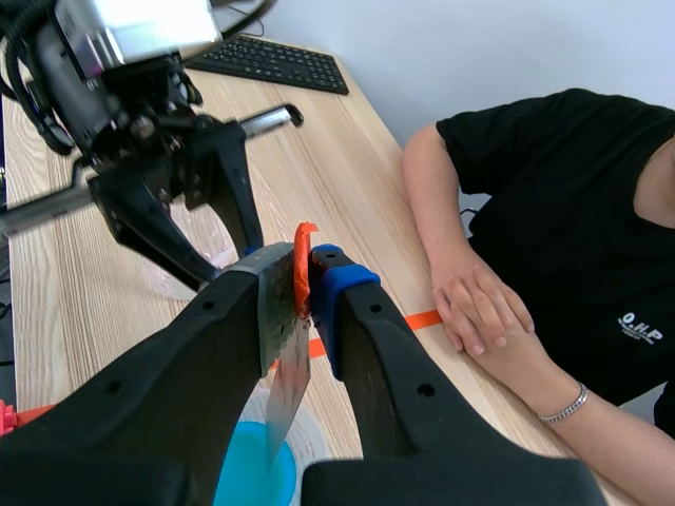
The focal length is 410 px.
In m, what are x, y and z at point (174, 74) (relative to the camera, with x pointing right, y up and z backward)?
(-0.076, 0.080, -0.184)

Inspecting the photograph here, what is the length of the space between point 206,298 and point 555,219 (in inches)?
23.57

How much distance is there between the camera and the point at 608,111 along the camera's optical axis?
1.815 ft

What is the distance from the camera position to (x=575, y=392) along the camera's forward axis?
0.482m

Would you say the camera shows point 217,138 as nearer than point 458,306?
Yes

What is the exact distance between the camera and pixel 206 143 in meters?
0.190

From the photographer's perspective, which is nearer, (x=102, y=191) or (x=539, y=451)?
(x=102, y=191)

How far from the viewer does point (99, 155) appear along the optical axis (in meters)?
0.193

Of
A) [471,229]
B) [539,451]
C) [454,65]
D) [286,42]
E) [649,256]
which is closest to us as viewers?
[539,451]

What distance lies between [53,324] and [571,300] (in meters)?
0.622

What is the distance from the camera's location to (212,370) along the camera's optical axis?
0.269 ft

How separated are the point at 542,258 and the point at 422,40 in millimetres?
504

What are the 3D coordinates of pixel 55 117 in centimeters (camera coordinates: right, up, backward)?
(-13.8, 6.4, -19.5)

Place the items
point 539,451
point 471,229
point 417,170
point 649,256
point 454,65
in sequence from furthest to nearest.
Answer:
point 454,65 > point 471,229 > point 417,170 > point 649,256 > point 539,451

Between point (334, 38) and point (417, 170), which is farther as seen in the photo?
point (334, 38)

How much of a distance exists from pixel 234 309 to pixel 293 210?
0.479m

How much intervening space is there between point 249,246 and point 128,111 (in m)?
0.079

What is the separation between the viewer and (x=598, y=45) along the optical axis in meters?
0.720

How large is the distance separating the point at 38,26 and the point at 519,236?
604 millimetres

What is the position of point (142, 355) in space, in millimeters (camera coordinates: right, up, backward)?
(-34, -18, -70)

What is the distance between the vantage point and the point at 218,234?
0.481 meters

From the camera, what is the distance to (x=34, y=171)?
435mm

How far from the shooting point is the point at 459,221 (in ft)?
2.010
